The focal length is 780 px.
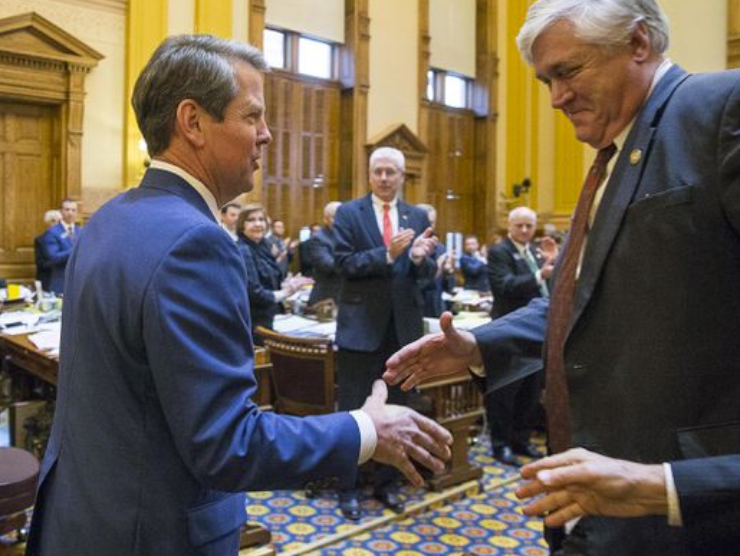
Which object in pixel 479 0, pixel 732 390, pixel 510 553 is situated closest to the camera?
pixel 732 390

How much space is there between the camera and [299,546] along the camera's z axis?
3.77 metres

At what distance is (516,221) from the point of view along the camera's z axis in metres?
5.62

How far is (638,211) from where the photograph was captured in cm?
136

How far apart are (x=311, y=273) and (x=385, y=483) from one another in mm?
5118

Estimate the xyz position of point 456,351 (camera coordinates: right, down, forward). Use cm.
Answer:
(20, 17, 181)

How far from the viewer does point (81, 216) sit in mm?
9737

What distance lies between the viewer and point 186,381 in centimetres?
131

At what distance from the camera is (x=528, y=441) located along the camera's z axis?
5.50m

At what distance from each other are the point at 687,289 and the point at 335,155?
12.0 m

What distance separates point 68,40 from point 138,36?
925 millimetres

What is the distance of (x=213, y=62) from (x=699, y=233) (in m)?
0.96

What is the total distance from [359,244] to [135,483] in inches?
122

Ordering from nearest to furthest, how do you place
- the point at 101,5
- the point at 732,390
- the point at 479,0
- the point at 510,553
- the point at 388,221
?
the point at 732,390 < the point at 510,553 < the point at 388,221 < the point at 101,5 < the point at 479,0

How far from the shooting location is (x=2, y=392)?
224 inches

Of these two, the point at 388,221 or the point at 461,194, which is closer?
the point at 388,221

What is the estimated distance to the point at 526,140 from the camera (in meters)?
16.1

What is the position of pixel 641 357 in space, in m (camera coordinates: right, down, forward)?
(0.46, 0.14, 1.34)

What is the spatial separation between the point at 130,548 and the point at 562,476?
81cm

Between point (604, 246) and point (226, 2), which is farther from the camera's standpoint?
point (226, 2)

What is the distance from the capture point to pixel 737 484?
1.01 meters

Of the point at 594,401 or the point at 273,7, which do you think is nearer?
the point at 594,401

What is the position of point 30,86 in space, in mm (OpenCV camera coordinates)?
(-4124, -2323, 9551)
